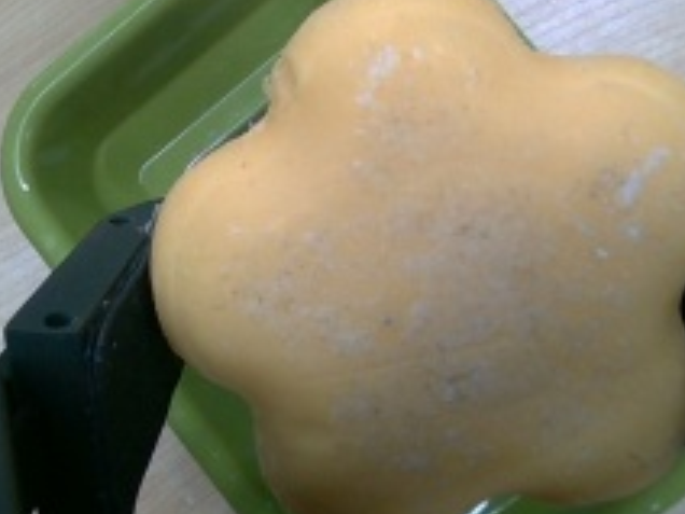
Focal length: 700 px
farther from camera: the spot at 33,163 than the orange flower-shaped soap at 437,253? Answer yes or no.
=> yes
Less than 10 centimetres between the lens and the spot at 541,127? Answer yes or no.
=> yes
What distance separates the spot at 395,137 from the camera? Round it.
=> I'd say 0.07 metres.
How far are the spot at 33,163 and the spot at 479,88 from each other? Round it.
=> I get 0.09 metres.
